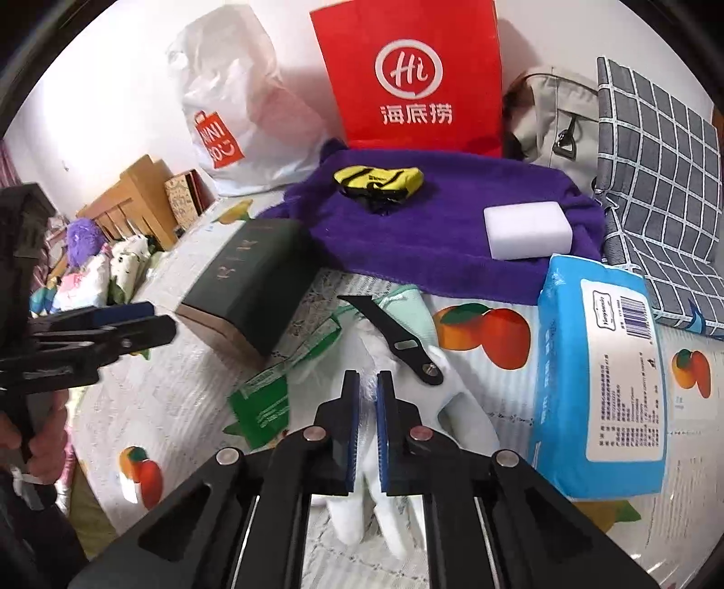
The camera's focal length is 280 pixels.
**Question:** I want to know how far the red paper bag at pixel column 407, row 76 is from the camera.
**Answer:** 10.1in

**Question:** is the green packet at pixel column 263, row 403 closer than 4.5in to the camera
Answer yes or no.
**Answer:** no

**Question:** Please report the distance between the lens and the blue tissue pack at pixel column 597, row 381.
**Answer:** 4.2in

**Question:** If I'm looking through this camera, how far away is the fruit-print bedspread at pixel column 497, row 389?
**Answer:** 6.9in

